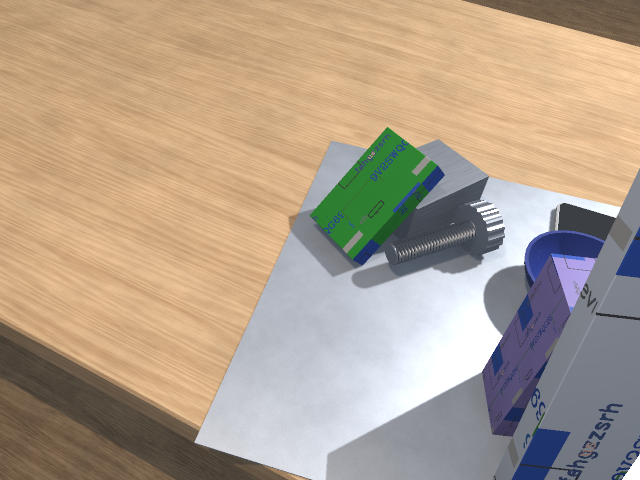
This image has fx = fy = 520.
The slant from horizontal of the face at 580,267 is 0°.
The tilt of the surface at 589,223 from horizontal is 0°.
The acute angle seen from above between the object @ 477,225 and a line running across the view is 26°.
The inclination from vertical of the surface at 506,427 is 0°.
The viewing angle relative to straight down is 45°.
